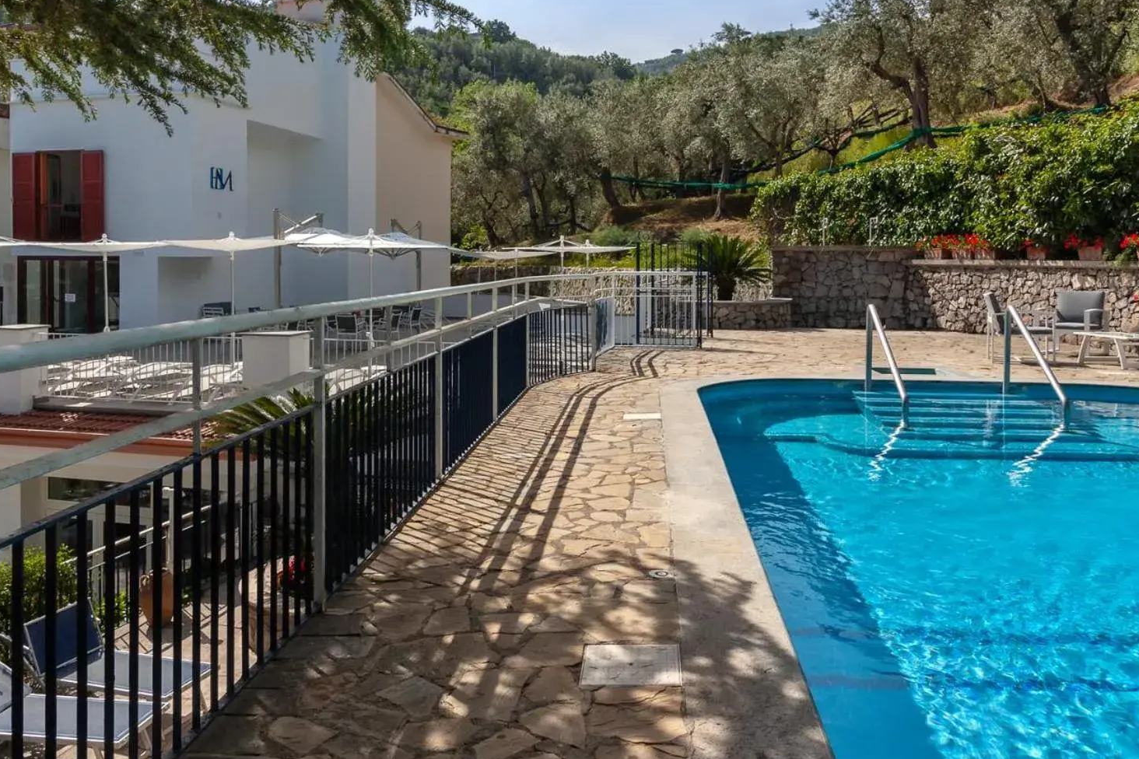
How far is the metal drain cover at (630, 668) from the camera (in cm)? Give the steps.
Edges: (581, 665), (680, 665)
Real size ≈ 36.6 cm
Size in the image = 680 - 581 = 99 px
Focal length ≈ 930 px
Depth = focal length * real size / size in the image = 930 * 36.6 / 99 = 343.8 cm
